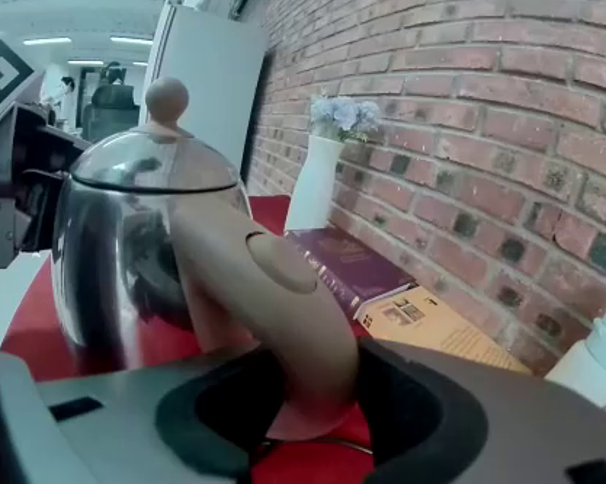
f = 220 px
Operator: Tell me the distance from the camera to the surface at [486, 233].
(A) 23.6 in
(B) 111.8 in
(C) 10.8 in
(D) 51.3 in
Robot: C
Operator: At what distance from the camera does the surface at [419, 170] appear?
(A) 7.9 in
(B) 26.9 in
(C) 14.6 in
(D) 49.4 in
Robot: C
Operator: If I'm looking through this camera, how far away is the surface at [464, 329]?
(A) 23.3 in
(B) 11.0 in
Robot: B
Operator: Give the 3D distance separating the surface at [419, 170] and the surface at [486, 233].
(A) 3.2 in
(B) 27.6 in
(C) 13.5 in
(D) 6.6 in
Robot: D
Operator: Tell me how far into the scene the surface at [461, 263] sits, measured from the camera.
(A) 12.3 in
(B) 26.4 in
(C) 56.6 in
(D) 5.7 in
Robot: A
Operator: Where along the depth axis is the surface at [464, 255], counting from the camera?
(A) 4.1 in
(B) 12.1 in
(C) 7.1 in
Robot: B
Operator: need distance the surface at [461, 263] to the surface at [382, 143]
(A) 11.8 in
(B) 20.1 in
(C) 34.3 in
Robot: A
